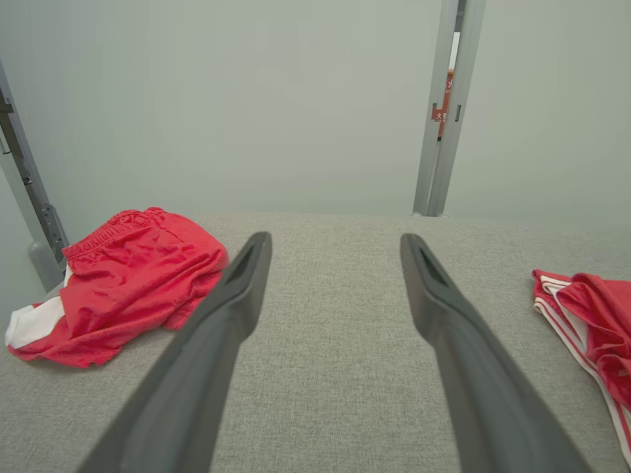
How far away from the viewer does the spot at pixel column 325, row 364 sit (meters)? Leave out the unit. 0.250
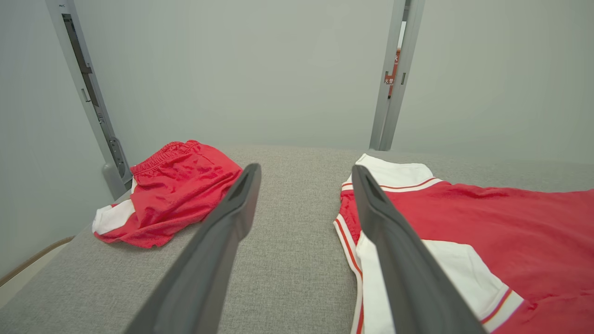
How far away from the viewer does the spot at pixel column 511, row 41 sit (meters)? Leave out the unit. 0.619
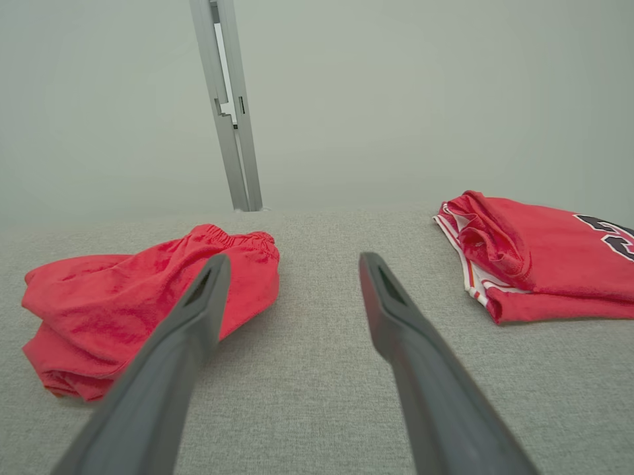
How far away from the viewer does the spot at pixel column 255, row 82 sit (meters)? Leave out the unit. 0.668
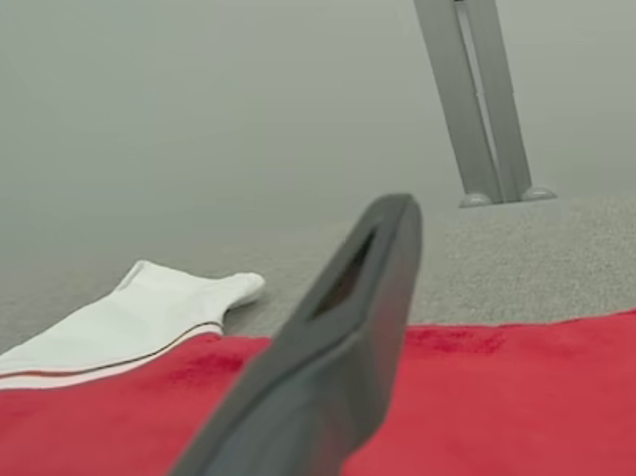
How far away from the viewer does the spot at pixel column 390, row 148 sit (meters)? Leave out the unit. 0.851
